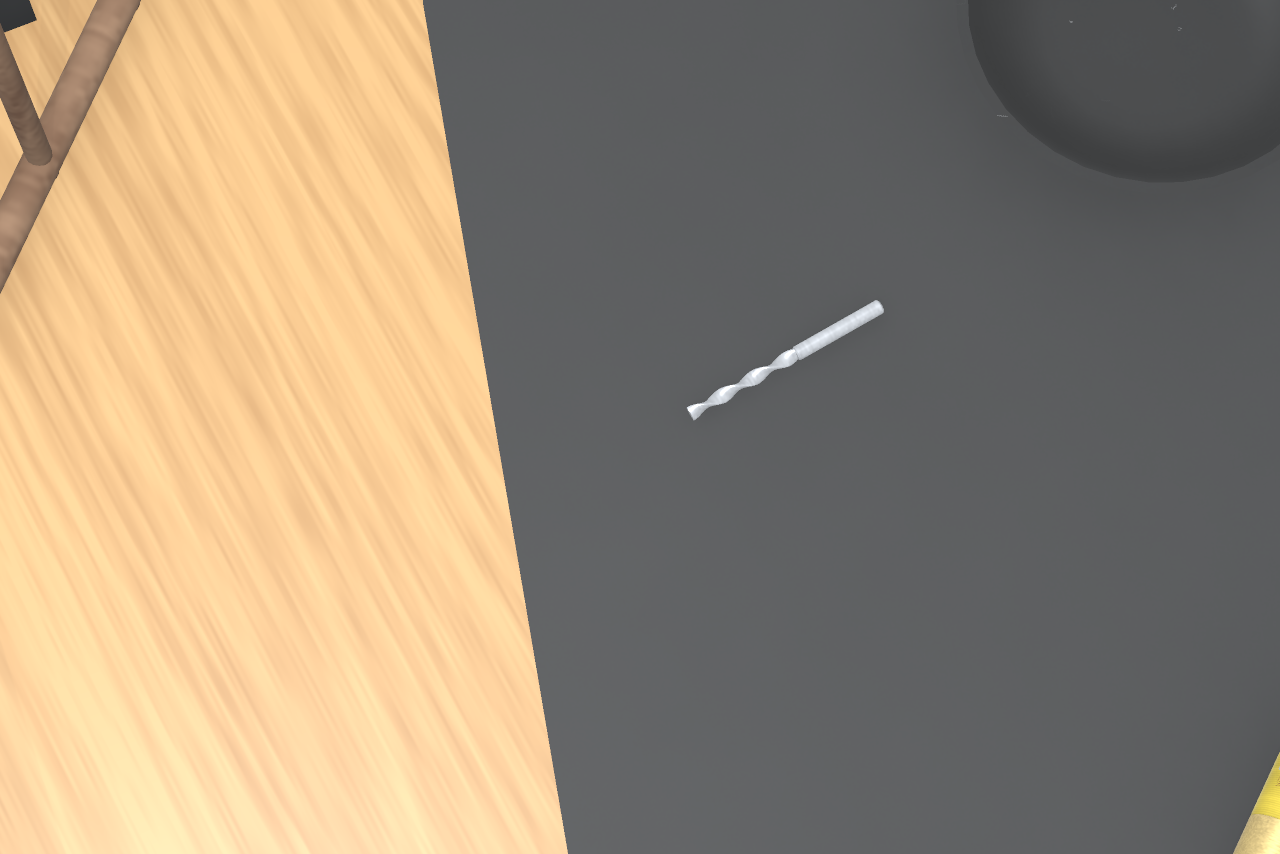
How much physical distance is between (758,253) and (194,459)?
15.3cm

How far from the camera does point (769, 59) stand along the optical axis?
0.886 metres

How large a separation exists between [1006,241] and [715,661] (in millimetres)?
134

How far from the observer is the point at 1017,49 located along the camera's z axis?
34.65 inches

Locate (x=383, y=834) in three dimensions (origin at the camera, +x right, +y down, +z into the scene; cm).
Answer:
(-6.2, 9.9, 82.0)

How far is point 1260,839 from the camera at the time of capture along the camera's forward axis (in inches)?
31.64

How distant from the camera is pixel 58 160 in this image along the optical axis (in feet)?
2.842

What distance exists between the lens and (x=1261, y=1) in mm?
886

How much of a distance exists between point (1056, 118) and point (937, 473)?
0.100 meters

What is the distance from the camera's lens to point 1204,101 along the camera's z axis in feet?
2.880

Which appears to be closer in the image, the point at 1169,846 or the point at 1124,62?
the point at 1169,846

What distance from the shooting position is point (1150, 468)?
0.850m

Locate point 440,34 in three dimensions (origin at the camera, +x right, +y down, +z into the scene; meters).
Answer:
(-0.052, -0.103, 0.887)

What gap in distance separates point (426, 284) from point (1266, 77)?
0.224m

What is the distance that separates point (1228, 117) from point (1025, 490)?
0.114 metres

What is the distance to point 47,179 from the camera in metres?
0.864

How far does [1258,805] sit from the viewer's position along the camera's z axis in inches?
31.93

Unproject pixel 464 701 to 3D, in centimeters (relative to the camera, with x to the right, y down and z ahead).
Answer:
(-4.3, 6.7, 83.1)

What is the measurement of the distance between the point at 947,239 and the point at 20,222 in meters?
0.236
